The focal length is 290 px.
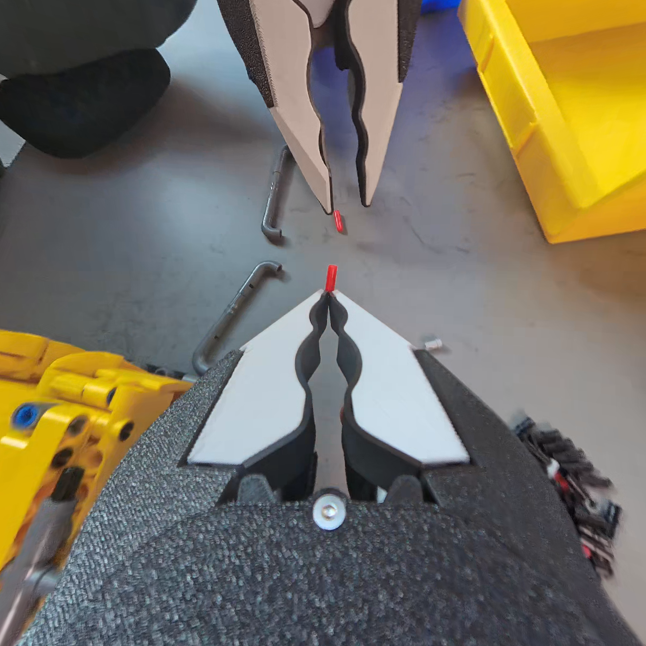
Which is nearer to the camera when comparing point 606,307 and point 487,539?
point 487,539

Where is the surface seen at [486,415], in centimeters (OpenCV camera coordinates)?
(4.1, 2.3, 7.3)

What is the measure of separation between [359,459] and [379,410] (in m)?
0.01

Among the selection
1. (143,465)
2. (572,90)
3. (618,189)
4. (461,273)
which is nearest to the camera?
(143,465)

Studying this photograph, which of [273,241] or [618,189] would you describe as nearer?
[618,189]

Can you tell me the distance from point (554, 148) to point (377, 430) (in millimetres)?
189

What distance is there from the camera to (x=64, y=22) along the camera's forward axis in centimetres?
21.5

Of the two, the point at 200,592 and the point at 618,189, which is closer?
the point at 200,592

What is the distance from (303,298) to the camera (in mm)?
198

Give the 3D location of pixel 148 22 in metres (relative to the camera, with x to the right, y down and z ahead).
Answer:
(-0.130, -0.226, 0.224)

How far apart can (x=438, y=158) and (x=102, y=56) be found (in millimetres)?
279

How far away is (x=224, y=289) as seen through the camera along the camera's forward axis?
0.671 feet

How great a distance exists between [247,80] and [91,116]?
131 mm

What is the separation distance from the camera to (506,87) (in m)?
0.18

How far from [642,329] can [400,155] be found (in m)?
0.20

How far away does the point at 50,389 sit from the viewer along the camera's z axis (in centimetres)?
9.0

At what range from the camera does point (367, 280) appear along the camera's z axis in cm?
19.8

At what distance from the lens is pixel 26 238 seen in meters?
0.23

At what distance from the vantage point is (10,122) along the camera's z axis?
25.1cm

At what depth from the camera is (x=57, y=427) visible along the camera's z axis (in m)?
0.08

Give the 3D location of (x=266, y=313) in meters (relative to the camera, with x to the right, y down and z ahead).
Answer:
(-0.037, -0.007, 0.197)

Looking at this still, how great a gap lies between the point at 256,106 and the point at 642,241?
31.0 centimetres

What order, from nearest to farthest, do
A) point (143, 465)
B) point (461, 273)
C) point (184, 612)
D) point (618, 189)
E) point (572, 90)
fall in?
point (184, 612), point (143, 465), point (618, 189), point (461, 273), point (572, 90)
